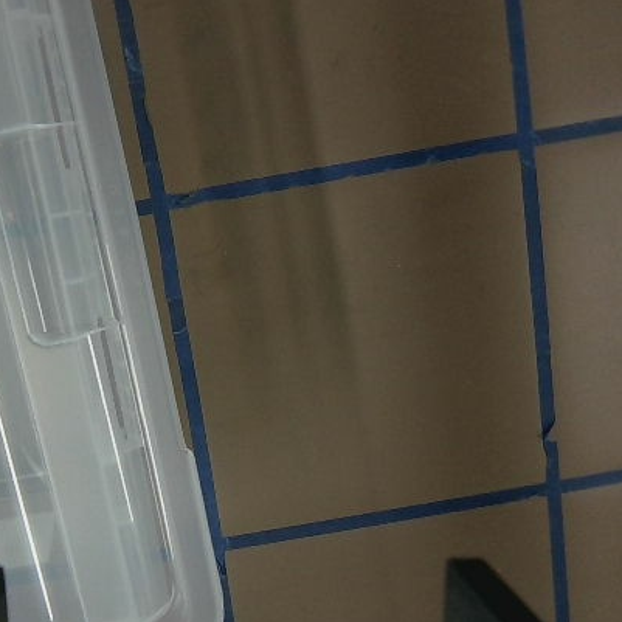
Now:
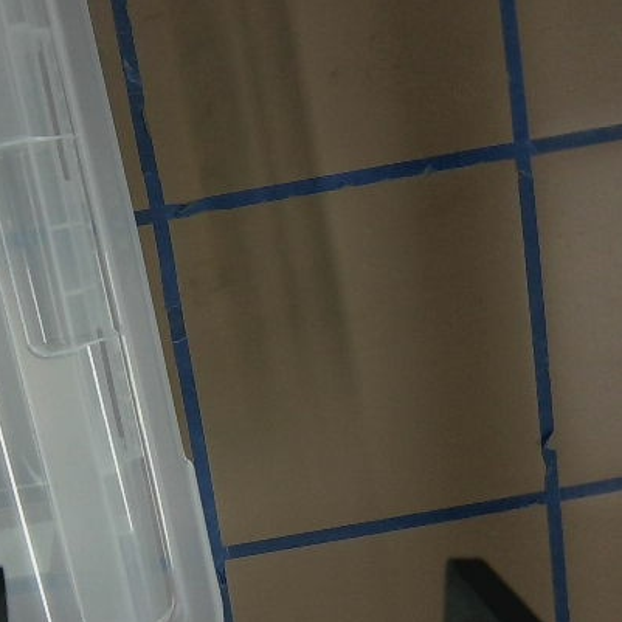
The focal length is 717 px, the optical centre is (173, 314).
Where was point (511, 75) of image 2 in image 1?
[514, 64]
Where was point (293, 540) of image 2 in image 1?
[294, 531]
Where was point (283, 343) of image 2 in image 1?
[284, 334]
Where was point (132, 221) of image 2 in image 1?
[133, 209]
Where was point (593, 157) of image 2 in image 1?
[596, 148]
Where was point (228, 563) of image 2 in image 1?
[228, 554]
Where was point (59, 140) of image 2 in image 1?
[60, 127]
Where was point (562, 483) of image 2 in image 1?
[563, 475]
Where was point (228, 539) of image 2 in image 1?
[229, 529]
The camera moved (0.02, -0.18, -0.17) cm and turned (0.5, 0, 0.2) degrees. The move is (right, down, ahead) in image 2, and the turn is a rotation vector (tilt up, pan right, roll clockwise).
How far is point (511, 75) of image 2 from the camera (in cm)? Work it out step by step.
Match in image 1: (514, 64)
Lens distortion: small
Corrected for the turn = (514, 64) rotated by (-0.5, 0, -0.2) degrees = (512, 70)
Shift in y = 70 − 75 = -5 px, too small to triangulate
Estimated depth ≈ 45.4 cm
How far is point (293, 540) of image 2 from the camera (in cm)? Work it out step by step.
Match in image 1: (294, 531)
Lens distortion: small
Corrected for the turn = (294, 531) rotated by (-0.5, 0, -0.2) degrees = (295, 537)
Shift in y = 537 − 540 = -3 px, too small to triangulate
Estimated depth ≈ 50.2 cm
